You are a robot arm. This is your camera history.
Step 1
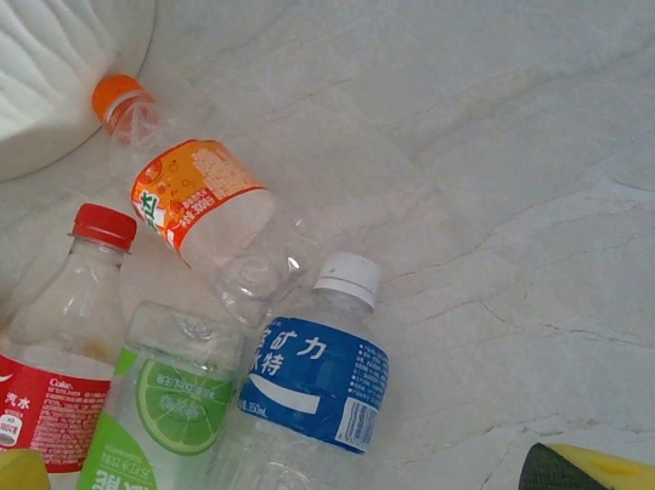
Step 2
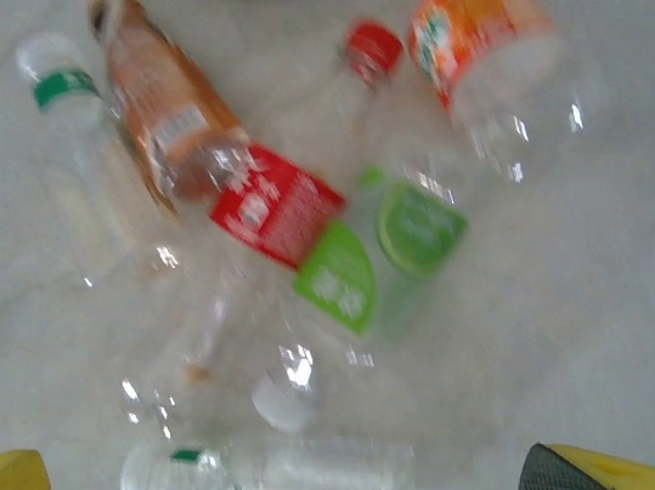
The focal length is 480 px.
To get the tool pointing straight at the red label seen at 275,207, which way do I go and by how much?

0.1 inches left; 0.3 inches up

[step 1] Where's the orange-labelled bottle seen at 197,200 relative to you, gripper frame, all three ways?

1.5 inches left; 0.6 inches up; 5.7 inches forward

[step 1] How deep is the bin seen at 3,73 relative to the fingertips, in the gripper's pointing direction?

approximately 6.3 inches

